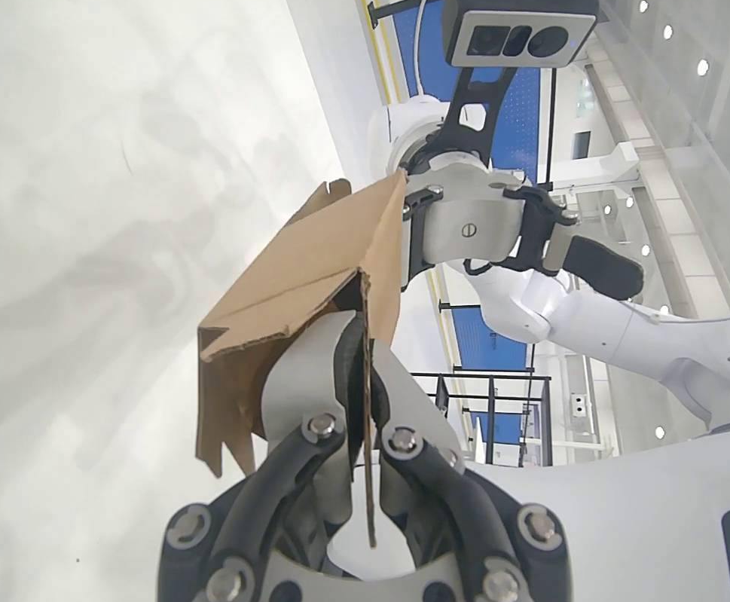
The distance from the camera to the spot at pixel (438, 203) comes out to 20 cm.
The distance from the camera to the spot at pixel (62, 247) comes out to 21 cm.
The distance from the camera to the spot at pixel (474, 354) comes out to 454 cm.
The distance from the camera to the spot at pixel (614, 511) comes out to 33 cm.
